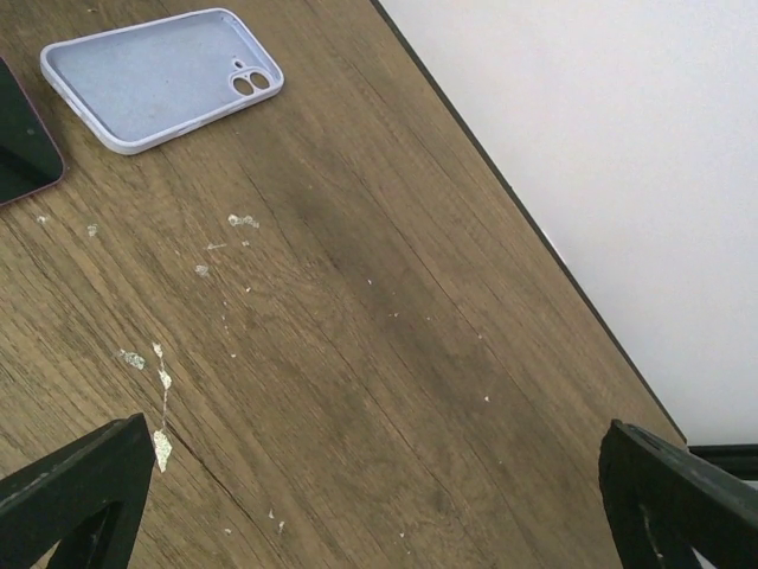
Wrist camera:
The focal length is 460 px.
Operator: how far up or down should you move the gripper, in its own frame, to line up on the case, in cm? Spell it out.
Robot: Six centimetres up
Operator: Checking: how far is the case from my camera right now, in cm? Spell it out.
Robot: Thirty centimetres
Operator: Does aligning the hand with the case involve moving right? Write 1 for yes and 0 for no.
Robot: 0
Operator: sideways offset the slim purple phone vs gripper
(in cm) Spell it out.
Robot: Nineteen centimetres left
Operator: How deep is the slim purple phone relative to the fingertips, in the gripper's pointing direction, in cm? Spell it out.
Robot: Eighteen centimetres
